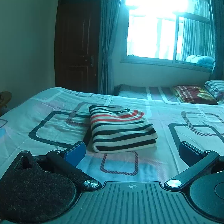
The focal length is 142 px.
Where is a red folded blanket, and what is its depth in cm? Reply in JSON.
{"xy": [191, 94], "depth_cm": 169.4}
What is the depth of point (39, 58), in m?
1.720
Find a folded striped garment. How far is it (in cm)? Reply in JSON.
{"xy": [122, 129], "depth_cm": 45.5}
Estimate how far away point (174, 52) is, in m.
2.123
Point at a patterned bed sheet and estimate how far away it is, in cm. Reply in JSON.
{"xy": [199, 134], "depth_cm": 52.5}
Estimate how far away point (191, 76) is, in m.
2.205
